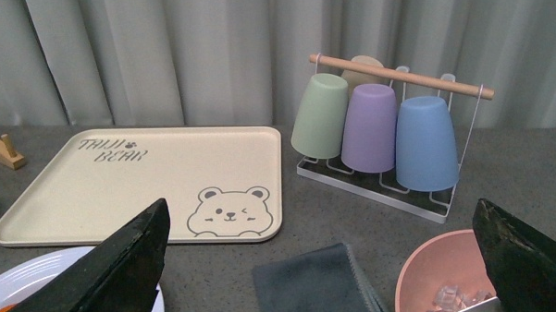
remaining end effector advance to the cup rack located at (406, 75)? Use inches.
15.4 inches
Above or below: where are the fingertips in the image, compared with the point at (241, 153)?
below
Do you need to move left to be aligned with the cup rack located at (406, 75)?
nope
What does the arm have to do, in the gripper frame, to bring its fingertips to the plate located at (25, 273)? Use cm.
29.4 centimeters left; 27.4 centimeters down; 18.9 centimeters forward
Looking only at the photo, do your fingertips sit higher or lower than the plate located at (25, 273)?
higher
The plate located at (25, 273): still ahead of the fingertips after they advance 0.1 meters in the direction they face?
yep
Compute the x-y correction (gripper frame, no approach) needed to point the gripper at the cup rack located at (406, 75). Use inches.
6.2 inches right; 4.8 inches down
